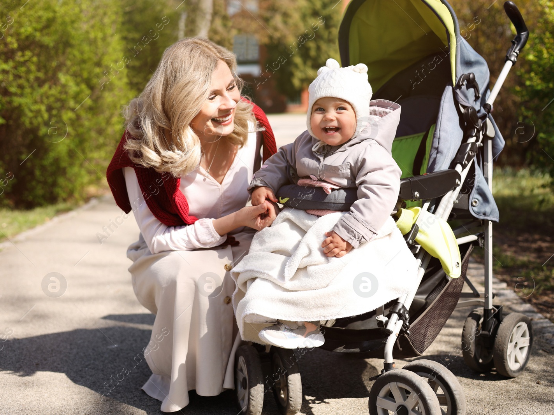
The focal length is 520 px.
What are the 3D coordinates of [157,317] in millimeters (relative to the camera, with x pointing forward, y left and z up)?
(2680, 609, -559)

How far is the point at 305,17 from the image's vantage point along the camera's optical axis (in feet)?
112

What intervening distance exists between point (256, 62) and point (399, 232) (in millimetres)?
35082

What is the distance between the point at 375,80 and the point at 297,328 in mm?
1872

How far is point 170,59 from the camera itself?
9.03 ft

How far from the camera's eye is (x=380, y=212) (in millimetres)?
2171

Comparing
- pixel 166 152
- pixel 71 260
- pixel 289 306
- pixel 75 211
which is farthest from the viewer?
pixel 75 211

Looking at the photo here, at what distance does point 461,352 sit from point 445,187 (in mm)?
1418

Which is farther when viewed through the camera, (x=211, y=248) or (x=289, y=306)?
(x=211, y=248)

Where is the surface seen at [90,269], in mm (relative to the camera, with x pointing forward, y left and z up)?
(5315, 1882, -624)

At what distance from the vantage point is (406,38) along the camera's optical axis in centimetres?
319

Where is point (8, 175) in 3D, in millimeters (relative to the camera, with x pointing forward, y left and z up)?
(7454, 3783, 444)

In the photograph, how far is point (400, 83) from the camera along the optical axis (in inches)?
131

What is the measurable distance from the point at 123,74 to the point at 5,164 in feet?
8.96

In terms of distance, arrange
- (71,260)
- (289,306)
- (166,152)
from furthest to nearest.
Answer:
1. (71,260)
2. (166,152)
3. (289,306)

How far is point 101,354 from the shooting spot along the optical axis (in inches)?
138

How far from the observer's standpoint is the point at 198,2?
580 inches

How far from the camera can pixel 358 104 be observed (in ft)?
7.56

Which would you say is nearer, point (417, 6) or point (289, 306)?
point (289, 306)

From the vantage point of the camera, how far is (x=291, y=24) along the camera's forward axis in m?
24.4

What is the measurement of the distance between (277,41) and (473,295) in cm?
2618

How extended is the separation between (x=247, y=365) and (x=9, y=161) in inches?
249

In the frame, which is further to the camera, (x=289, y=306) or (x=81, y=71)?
(x=81, y=71)
